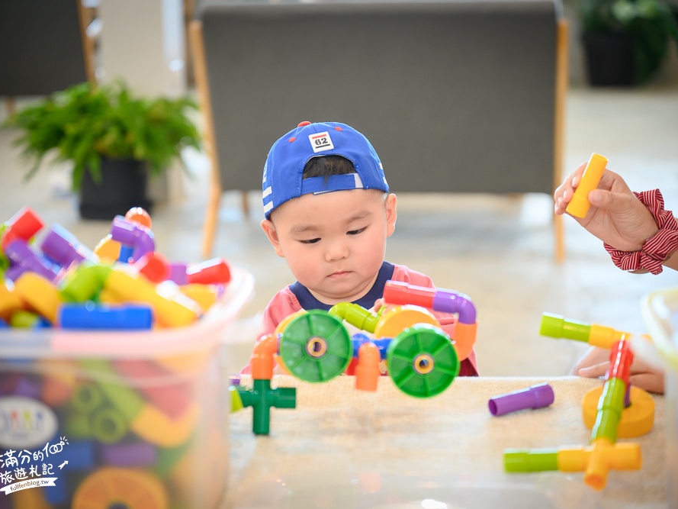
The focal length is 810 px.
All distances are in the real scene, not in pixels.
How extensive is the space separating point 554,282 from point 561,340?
45 cm

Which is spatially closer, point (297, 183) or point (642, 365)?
point (642, 365)

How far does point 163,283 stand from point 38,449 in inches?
5.9

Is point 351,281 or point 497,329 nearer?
point 351,281

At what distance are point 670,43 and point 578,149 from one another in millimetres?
2924

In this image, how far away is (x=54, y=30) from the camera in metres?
4.68

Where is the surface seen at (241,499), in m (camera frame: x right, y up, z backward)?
(-0.08, -0.19, -0.64)

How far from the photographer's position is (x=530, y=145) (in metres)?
2.91

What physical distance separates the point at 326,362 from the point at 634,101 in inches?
236

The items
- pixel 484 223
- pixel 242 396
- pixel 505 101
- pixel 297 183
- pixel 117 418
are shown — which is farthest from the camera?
pixel 484 223

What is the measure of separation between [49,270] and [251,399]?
21 centimetres

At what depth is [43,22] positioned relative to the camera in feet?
15.2

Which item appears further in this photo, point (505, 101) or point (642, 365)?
point (505, 101)

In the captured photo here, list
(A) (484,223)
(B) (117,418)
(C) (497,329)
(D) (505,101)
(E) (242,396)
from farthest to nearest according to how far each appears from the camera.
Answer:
1. (A) (484,223)
2. (D) (505,101)
3. (C) (497,329)
4. (E) (242,396)
5. (B) (117,418)

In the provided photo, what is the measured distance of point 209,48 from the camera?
2866 mm

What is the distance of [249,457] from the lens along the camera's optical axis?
692 millimetres

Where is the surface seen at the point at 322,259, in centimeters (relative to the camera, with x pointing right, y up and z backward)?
(-2, -1, -104)

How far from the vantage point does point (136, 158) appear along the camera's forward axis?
131 inches

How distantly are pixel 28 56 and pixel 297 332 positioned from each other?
15.1 ft

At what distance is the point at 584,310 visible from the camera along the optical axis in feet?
8.27

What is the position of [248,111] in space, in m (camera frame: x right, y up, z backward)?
(-0.33, 0.52, -2.94)

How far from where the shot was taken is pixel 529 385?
0.79 metres

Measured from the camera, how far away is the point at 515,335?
7.72 ft
